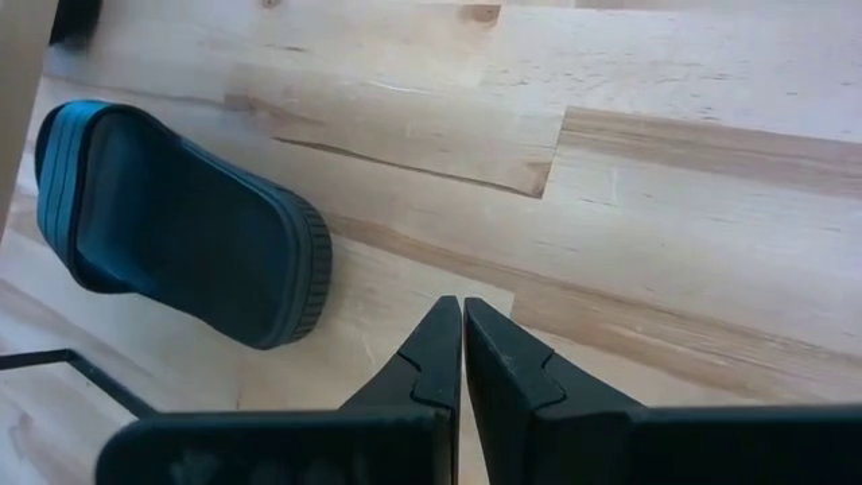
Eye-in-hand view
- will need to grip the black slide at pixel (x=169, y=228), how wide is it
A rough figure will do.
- 9 centimeters or so.
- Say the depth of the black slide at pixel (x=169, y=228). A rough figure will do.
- I'd say 26 centimeters.
